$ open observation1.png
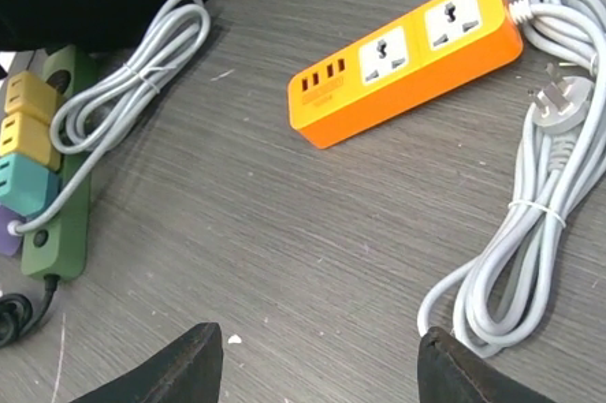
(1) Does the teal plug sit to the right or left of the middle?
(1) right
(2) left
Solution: 2
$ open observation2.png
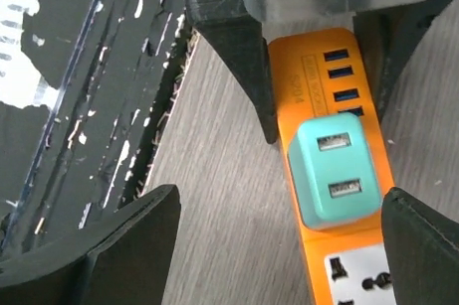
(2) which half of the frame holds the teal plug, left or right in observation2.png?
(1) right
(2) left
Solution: 1
